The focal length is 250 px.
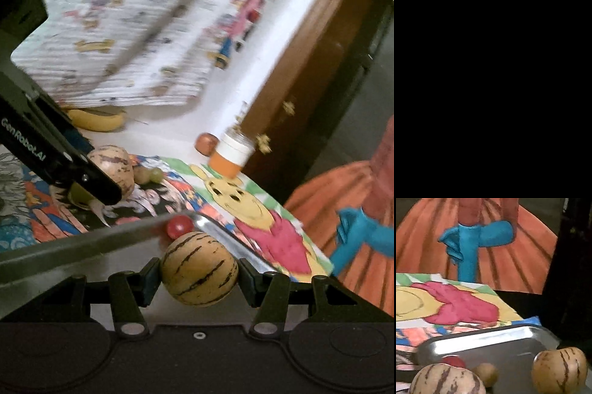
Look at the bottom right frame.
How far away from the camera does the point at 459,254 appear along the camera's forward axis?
794 millimetres

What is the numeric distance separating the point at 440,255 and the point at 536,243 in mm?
353

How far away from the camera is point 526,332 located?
1.208ft

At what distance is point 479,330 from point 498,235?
545mm

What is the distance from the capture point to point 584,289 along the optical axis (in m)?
0.934

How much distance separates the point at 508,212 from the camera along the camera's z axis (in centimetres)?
80.2

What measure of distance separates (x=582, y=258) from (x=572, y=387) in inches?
33.66

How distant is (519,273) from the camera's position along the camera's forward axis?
35.74 inches

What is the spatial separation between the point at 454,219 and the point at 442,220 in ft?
0.125

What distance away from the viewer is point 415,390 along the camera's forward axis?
12.8cm

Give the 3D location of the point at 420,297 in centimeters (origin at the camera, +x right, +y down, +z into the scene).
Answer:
(-13.7, 0.2, 44.8)

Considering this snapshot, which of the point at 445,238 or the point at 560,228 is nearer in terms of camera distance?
the point at 445,238

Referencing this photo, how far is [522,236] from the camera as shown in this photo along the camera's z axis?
2.807 feet

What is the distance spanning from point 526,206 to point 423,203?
13.57 inches

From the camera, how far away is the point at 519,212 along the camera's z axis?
0.817 m

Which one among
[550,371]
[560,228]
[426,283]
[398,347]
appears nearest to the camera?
[550,371]

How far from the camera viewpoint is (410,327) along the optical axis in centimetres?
33.7

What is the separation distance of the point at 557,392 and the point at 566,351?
36 millimetres

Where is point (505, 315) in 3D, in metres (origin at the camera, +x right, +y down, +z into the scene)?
(0.021, 0.035, 0.458)

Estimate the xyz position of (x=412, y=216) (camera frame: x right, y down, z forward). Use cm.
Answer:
(-23.3, -25.0, 69.3)

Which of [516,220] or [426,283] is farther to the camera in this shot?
[516,220]

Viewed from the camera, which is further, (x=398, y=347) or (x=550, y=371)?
(x=398, y=347)

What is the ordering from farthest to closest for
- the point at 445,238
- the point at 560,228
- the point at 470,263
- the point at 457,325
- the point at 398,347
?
the point at 560,228, the point at 470,263, the point at 445,238, the point at 457,325, the point at 398,347
